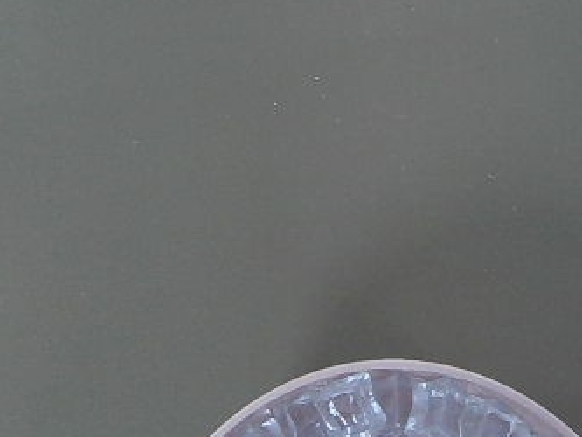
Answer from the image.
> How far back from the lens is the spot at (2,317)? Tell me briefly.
Depth: 42.9 cm.
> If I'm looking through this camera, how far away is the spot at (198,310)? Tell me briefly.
41.7 cm or so.
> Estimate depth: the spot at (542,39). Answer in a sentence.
Its depth is about 40.1 cm.
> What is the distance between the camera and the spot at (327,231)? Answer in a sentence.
It's about 41.0 cm away.
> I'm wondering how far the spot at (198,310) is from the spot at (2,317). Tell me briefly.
Somewhere around 9.9 cm.
